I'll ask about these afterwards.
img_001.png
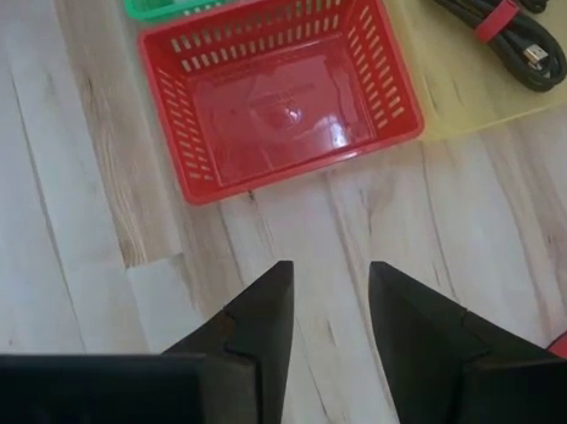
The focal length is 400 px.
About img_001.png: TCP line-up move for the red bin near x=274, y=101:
3 centimeters to the left; 3 centimeters up.
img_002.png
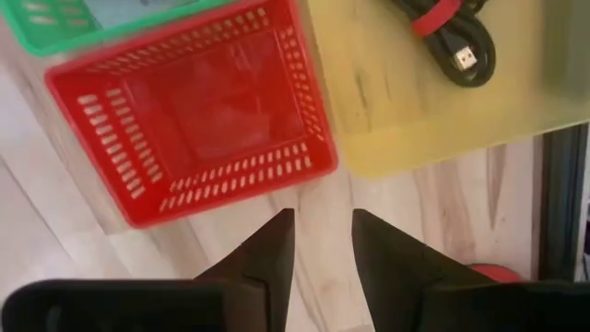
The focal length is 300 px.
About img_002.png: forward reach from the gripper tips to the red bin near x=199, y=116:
14 centimeters.
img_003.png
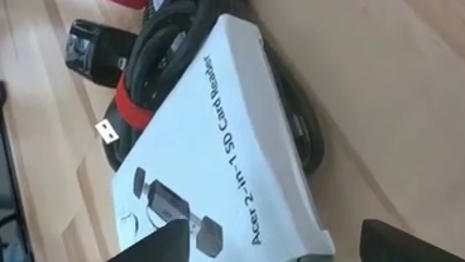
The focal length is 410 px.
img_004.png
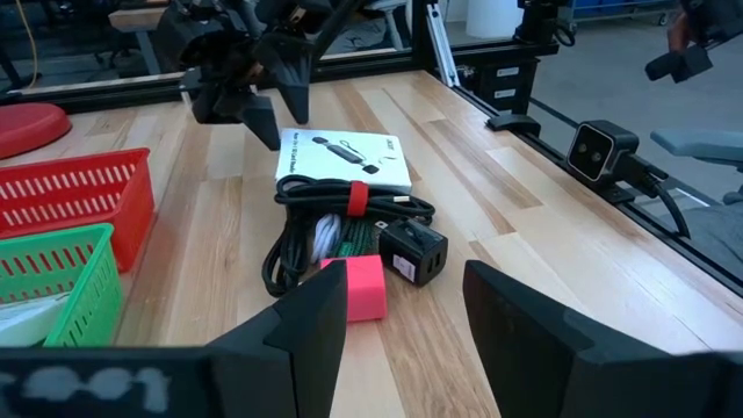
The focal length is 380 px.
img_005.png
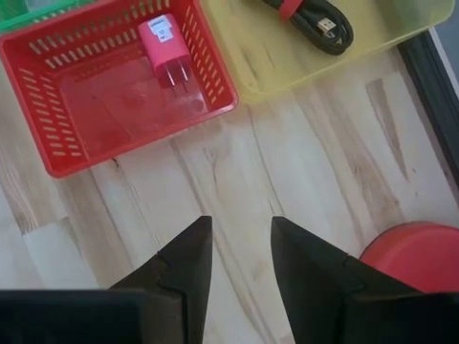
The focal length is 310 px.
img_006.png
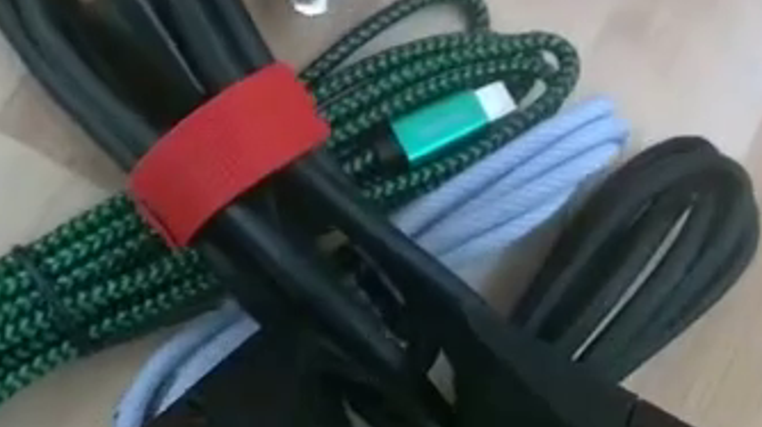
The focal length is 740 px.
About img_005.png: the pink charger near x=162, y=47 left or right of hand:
Left.
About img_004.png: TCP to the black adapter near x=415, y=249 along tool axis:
13 centimeters.
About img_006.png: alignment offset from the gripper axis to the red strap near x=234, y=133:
2 centimeters to the left; 3 centimeters up.
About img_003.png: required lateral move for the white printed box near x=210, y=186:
Left.
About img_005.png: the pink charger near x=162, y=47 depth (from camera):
27 centimeters.
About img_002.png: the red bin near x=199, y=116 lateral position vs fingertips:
9 centimeters to the left.
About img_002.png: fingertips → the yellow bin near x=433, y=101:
18 centimeters.
